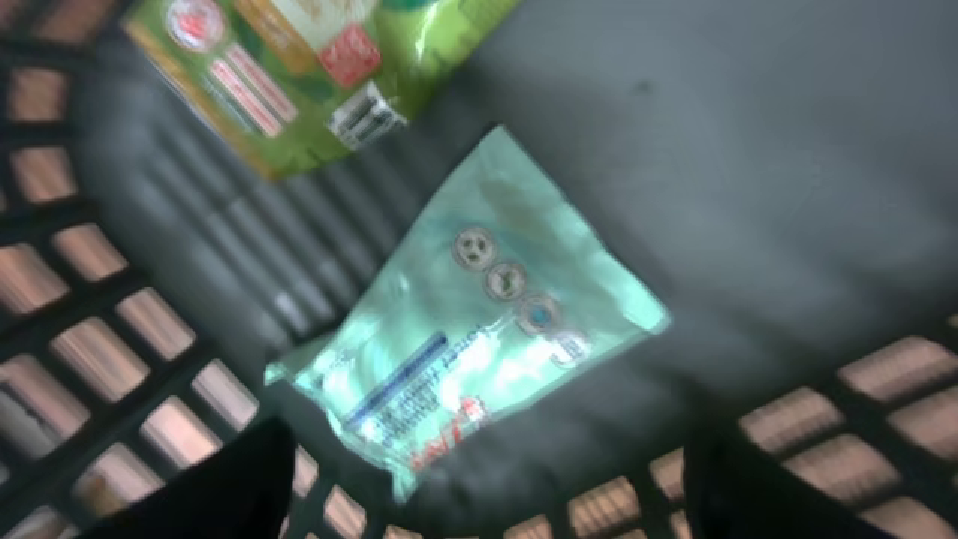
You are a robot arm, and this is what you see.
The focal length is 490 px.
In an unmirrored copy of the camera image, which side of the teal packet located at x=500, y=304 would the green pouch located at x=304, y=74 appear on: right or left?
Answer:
left
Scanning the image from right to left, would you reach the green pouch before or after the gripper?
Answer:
after
